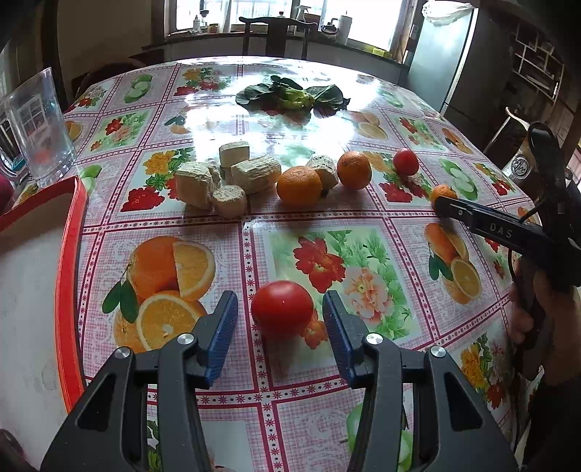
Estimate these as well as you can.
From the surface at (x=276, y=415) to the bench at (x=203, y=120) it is 0.313 meters.
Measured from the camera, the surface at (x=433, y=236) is 0.181 meters away.
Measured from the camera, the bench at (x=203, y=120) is 0.253 meters away.
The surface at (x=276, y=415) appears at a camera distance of 0.091 meters.
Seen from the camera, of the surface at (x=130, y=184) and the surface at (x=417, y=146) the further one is the surface at (x=417, y=146).
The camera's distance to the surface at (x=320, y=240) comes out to 0.163 meters.
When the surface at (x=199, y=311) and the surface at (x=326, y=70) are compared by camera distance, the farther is the surface at (x=326, y=70).
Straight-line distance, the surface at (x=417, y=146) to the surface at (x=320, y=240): 0.277 meters.
